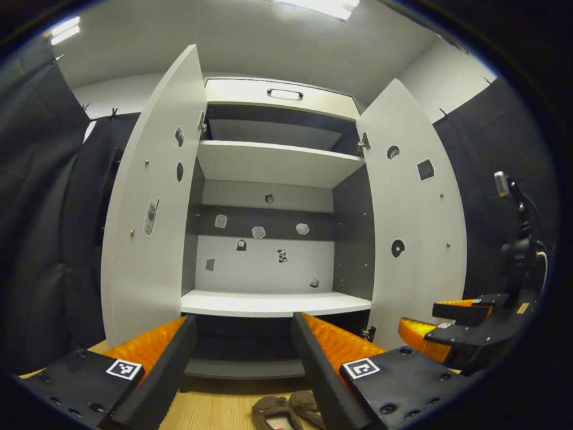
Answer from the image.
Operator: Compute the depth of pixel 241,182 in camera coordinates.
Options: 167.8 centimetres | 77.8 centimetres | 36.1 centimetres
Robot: 77.8 centimetres
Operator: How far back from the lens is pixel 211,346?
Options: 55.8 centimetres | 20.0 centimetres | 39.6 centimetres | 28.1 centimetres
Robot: 55.8 centimetres
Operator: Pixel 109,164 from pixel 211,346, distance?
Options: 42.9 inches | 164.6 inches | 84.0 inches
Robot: 42.9 inches
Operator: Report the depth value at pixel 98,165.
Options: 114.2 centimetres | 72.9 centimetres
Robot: 72.9 centimetres
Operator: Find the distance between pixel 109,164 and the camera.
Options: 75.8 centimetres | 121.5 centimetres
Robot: 75.8 centimetres
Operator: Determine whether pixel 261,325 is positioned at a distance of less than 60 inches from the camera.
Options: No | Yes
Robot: Yes
